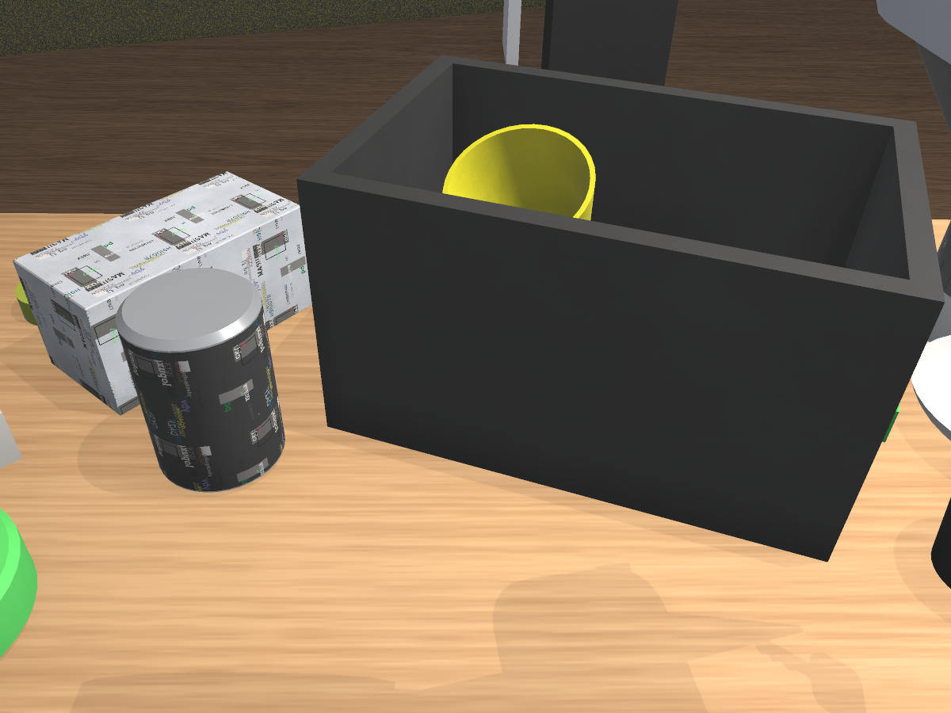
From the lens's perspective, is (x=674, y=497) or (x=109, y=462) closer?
(x=674, y=497)

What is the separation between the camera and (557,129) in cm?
47.6

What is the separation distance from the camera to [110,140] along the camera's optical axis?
2.276 metres

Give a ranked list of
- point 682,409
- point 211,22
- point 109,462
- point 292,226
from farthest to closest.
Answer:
point 211,22 → point 292,226 → point 109,462 → point 682,409

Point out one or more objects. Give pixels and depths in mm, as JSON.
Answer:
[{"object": "box", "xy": [148, 248], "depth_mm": 526}]

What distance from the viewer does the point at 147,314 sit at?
42.5 centimetres

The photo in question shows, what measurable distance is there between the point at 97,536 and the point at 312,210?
0.699 feet

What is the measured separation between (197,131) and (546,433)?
7.074ft

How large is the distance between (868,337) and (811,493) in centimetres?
9.9

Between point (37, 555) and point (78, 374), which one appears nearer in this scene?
point (37, 555)

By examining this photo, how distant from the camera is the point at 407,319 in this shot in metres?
0.446

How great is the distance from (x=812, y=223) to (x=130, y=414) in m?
0.452

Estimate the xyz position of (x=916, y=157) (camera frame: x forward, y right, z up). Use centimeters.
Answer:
(45.1, 23.9, 10.8)

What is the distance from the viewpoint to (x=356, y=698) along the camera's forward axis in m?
0.381

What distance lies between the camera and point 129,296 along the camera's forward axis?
0.437 m

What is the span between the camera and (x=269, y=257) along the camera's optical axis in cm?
57.1

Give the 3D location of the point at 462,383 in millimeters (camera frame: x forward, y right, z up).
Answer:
(460, -7, -15)

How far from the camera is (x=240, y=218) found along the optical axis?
55.9cm
